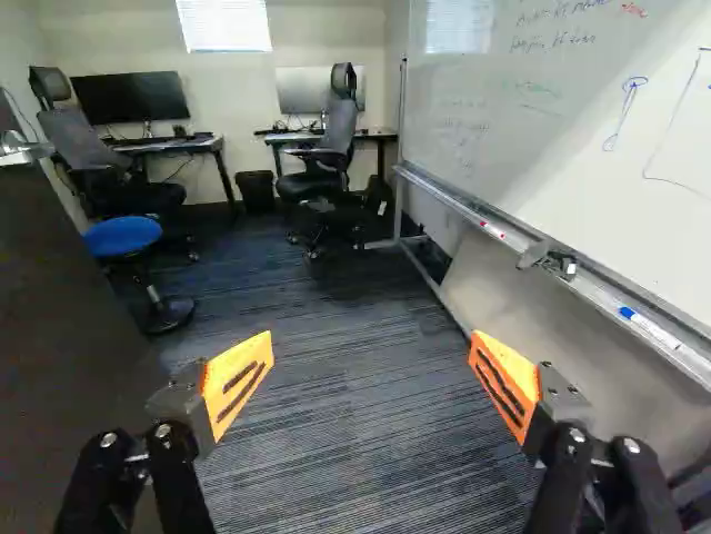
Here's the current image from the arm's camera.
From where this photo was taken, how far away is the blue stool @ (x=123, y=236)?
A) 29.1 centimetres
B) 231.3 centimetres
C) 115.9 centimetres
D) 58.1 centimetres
C
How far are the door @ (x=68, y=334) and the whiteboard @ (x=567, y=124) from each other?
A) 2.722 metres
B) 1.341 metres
B
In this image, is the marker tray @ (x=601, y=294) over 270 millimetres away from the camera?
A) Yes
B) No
A
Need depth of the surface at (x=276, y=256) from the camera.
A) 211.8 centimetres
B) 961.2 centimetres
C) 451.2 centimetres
A
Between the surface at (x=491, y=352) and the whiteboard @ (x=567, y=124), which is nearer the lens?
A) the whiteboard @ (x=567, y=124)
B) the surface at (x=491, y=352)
B
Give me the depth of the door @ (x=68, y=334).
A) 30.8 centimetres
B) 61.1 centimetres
B
